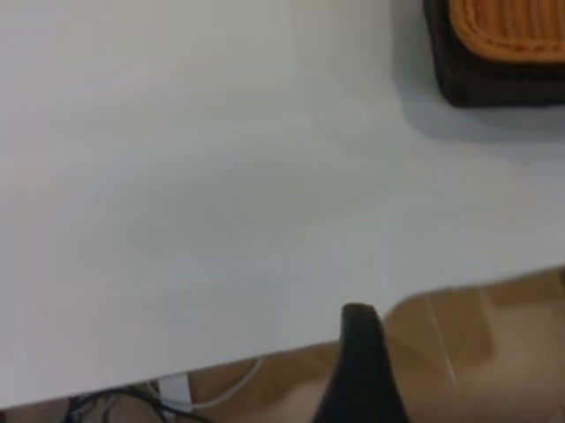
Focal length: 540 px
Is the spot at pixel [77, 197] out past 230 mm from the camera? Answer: yes
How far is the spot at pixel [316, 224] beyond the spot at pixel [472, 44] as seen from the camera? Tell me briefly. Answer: 82 mm more distance.
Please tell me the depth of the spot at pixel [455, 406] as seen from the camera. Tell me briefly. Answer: Roughly 1225 mm.
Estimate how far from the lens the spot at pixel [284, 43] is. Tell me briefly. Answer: Roughly 558 mm from the viewpoint.
